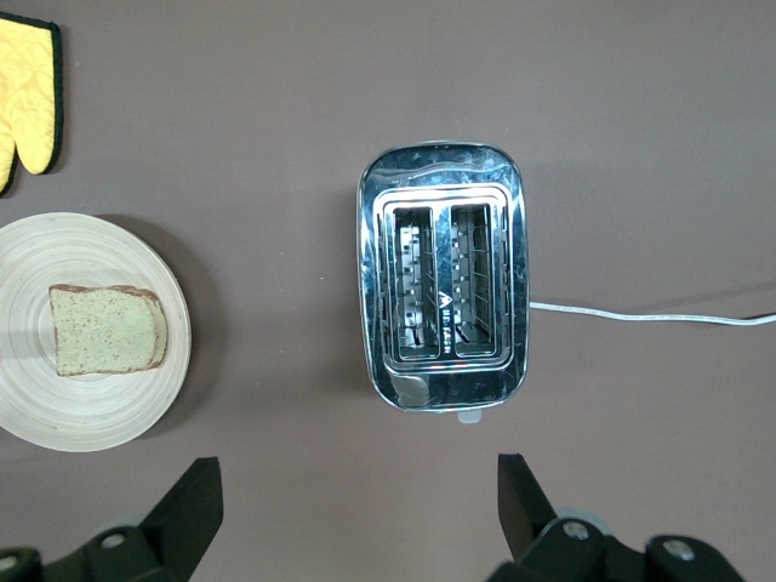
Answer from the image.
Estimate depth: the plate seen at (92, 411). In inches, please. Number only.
24
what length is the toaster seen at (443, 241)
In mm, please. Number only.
248
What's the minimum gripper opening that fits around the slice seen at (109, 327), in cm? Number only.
14
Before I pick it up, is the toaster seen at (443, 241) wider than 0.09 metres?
yep
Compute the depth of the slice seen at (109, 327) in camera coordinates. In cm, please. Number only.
59
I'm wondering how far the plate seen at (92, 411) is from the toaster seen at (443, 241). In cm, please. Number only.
51
